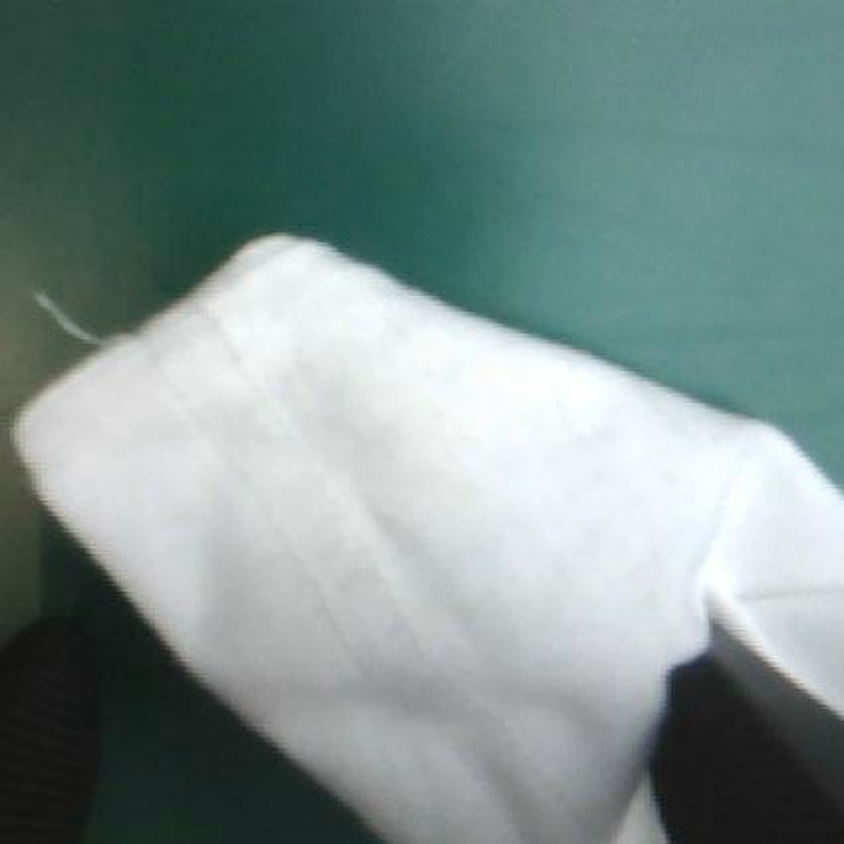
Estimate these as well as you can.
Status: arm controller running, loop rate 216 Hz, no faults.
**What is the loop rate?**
216 Hz

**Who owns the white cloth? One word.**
Unknown

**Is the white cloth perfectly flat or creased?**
The white cloth is creased.

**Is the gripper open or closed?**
The gripper looks open, with its dark fingers apart.

**Could you tell me how far to the left or right the spot at (404, 515) is from the fingers?**
The lateral move that lines the hand up with the spot at (404, 515) is 2 mm to the right.

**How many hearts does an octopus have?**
Three hearts

